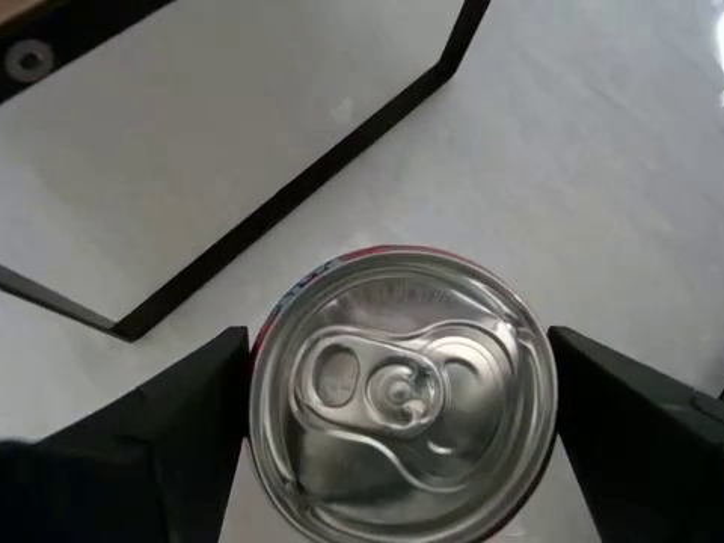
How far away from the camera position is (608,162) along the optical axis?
23.8 centimetres

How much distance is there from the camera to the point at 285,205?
8.36 inches

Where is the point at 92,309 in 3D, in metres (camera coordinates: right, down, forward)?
(-0.107, 0.015, 0.192)

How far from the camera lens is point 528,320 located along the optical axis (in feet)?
0.284

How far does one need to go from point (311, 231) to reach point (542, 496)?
14.4 centimetres

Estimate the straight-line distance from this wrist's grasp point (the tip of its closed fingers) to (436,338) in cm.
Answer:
2.4

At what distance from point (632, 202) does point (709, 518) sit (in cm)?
20.6

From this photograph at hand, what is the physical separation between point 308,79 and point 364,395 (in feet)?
0.608

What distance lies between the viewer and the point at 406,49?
0.786 ft

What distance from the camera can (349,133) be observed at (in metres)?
0.225

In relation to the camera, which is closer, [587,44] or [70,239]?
[70,239]

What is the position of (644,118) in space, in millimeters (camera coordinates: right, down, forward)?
(144, -78, 248)

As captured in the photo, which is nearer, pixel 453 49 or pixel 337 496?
pixel 337 496

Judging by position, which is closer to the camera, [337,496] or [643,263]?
[337,496]

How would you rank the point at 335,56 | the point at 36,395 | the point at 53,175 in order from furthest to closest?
the point at 335,56, the point at 53,175, the point at 36,395

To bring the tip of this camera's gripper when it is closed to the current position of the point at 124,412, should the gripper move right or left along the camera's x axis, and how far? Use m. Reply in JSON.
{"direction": "left", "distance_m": 0.042}

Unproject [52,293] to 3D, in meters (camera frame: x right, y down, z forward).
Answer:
(-0.122, 0.009, 0.190)

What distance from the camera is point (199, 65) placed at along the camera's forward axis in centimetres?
22.4

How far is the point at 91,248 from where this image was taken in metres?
0.198

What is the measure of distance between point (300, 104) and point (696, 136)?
20.1 cm

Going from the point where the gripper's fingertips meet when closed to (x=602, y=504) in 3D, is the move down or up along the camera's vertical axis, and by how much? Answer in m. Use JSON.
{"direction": "down", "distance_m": 0.021}

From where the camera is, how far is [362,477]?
8.1 centimetres

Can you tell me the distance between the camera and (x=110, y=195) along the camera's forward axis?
205 mm

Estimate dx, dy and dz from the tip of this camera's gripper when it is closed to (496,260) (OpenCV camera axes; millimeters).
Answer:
(50, -24, 109)

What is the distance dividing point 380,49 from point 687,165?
0.536ft

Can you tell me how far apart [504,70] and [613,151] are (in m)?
0.067

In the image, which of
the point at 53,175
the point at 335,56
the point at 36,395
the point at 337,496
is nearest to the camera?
the point at 337,496
